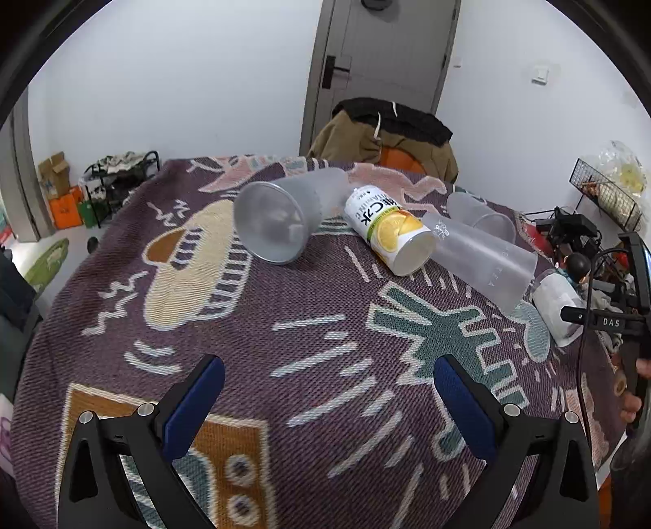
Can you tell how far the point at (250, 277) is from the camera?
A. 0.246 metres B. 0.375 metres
A. 0.246 metres
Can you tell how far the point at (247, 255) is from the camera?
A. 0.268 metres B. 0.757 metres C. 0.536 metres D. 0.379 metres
A. 0.268 metres
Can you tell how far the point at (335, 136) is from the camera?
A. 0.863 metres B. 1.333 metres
A. 0.863 metres
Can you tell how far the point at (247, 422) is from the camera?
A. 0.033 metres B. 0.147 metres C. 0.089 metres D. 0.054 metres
B. 0.147 metres
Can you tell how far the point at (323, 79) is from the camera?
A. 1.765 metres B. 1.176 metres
B. 1.176 metres
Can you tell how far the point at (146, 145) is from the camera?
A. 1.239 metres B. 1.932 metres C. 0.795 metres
A. 1.239 metres
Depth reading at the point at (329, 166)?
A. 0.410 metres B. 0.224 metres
A. 0.410 metres
